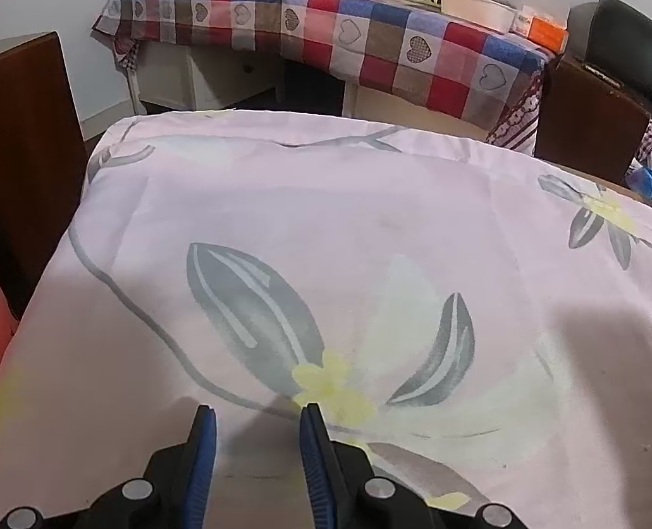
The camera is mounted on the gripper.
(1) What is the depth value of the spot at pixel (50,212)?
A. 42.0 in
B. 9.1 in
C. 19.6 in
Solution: C
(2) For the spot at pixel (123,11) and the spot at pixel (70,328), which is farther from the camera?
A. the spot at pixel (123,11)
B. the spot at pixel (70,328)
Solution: A
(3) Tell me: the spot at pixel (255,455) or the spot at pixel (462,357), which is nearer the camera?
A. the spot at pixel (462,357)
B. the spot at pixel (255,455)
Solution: B
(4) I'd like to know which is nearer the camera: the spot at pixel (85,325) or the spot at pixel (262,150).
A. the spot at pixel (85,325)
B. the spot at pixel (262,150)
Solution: A
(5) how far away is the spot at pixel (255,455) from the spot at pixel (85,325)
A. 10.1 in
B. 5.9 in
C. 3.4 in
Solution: C
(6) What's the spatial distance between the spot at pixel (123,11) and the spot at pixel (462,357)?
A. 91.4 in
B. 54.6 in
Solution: B
